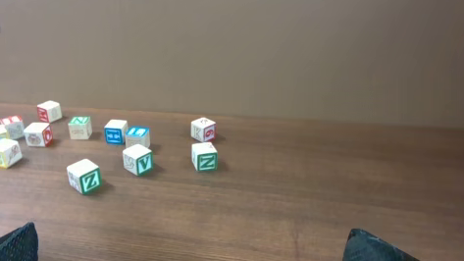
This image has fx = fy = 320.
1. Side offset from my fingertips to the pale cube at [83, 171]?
Left by 13.8 cm.
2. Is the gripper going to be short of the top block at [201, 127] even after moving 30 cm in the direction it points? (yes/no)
Yes.
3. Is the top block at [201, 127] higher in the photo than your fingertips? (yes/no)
Yes.
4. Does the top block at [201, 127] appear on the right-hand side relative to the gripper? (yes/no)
Yes.
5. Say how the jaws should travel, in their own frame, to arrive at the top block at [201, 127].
Right by 1.4 cm, down by 14.7 cm, forward by 40.6 cm.
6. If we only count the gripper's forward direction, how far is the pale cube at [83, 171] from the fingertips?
Roughly 27.3 cm.
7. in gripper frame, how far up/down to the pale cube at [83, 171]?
Down by 14.8 cm.
